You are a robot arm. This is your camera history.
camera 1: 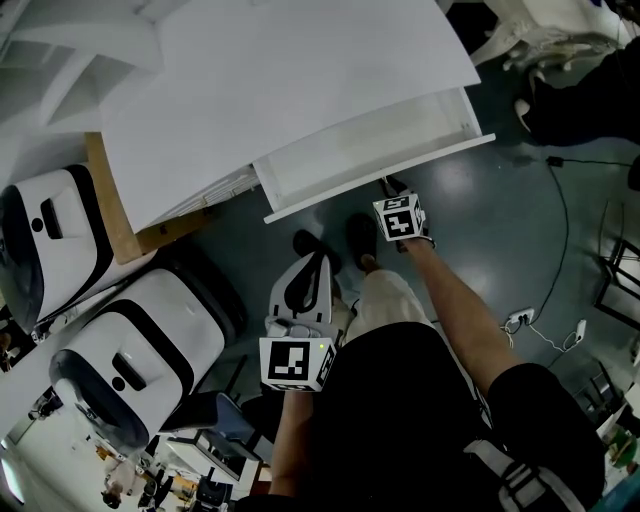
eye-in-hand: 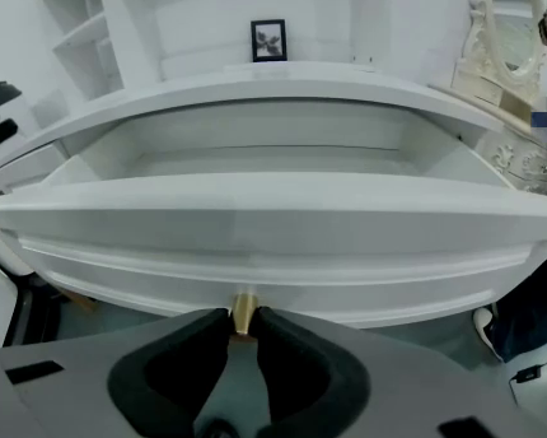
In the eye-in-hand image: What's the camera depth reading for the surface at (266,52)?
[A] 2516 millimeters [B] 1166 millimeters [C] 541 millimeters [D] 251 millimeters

[C]

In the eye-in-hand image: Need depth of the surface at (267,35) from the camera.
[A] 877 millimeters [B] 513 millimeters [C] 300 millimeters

[B]

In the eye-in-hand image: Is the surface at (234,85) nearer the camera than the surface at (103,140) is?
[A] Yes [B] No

[A]

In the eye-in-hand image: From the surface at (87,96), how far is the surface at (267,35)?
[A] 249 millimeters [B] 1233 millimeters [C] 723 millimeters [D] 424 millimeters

[C]

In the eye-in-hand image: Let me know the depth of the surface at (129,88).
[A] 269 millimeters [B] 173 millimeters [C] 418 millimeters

[C]

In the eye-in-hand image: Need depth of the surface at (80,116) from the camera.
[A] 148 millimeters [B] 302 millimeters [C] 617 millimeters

[A]

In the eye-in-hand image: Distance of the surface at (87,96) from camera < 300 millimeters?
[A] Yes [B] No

[B]

